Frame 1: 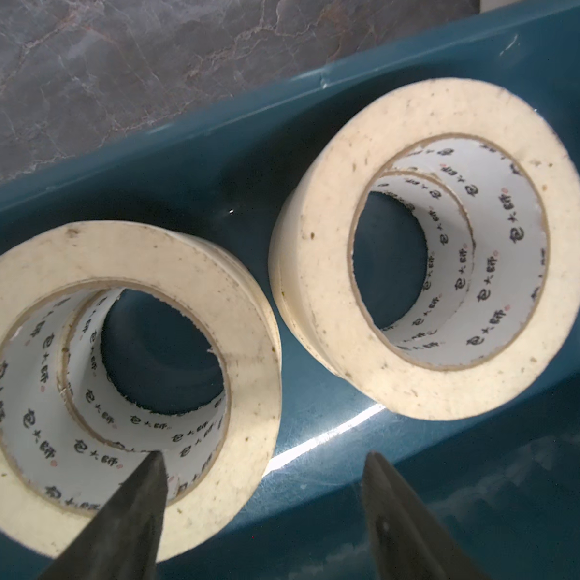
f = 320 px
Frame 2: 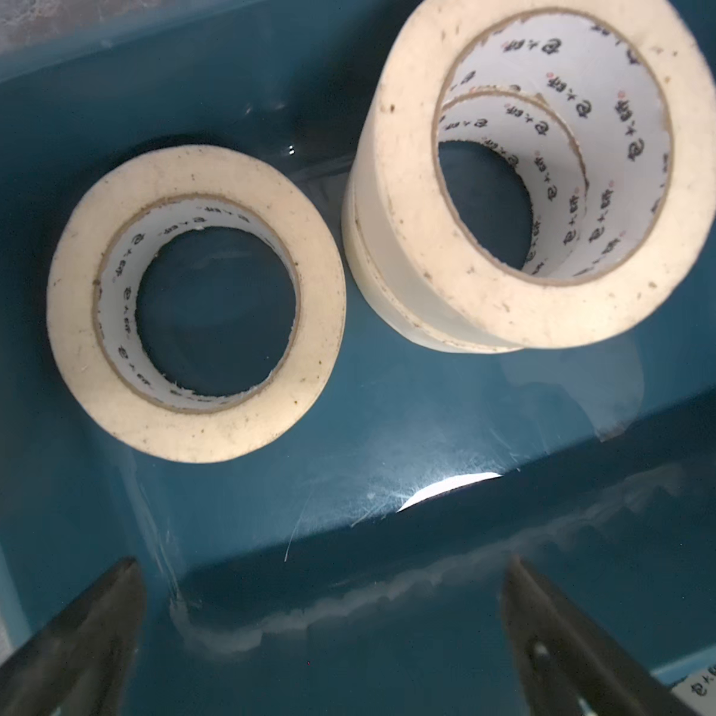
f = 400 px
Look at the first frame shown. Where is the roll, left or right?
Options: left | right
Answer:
right
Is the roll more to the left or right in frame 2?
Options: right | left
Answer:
left
